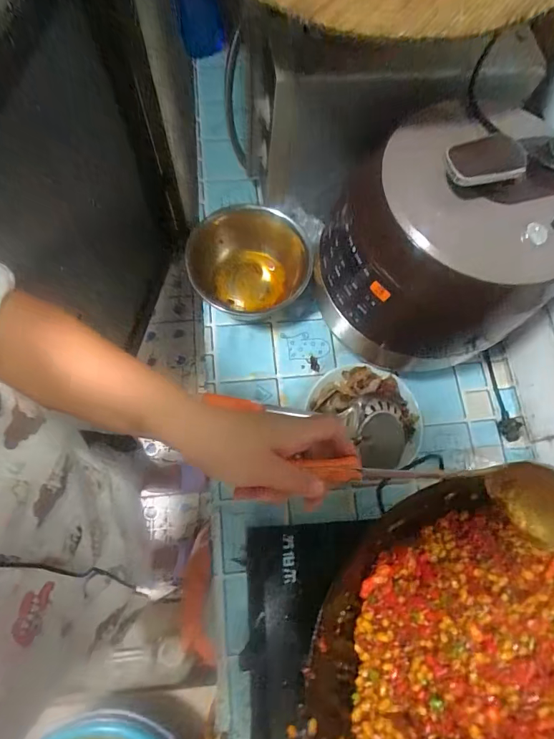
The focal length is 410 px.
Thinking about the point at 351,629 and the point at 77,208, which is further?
the point at 77,208

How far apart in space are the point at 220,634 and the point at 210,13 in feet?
2.808

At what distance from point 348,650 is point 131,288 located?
61.4cm

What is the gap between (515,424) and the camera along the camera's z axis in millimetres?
662

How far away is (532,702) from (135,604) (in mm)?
426

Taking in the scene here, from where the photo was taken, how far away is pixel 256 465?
28.6 cm

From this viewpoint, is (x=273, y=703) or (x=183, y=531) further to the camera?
(x=183, y=531)

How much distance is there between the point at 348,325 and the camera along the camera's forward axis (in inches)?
22.83

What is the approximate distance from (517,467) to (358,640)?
24.0cm

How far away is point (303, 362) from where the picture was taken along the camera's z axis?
0.683 metres

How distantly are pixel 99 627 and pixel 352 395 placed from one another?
1.375 feet

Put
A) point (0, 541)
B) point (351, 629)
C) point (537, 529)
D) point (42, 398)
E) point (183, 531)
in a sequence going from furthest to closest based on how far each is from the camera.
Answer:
1. point (183, 531)
2. point (351, 629)
3. point (537, 529)
4. point (42, 398)
5. point (0, 541)

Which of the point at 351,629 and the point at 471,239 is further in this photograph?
the point at 471,239

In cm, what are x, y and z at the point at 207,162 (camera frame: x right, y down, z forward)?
(-13.6, -40.6, 81.2)

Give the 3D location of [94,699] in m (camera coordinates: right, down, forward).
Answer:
(-0.397, 0.716, 0.898)

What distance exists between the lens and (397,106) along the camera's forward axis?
0.521m

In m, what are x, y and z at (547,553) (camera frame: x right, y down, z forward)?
(0.285, 0.194, 0.435)

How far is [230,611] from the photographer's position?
572 millimetres

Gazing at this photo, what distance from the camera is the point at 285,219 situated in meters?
0.661

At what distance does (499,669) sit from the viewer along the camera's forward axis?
0.389 metres

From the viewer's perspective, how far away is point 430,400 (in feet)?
2.220

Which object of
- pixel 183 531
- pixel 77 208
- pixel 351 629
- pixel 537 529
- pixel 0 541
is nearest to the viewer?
pixel 0 541

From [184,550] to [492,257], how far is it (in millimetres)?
1131
